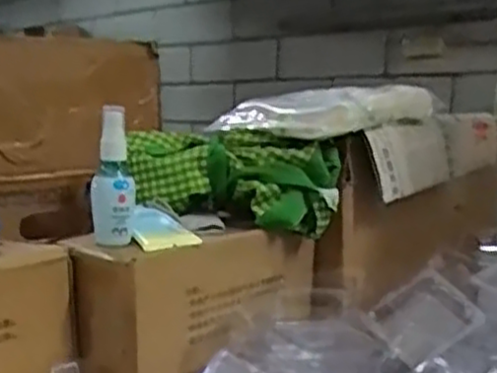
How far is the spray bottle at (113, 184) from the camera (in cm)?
66.2
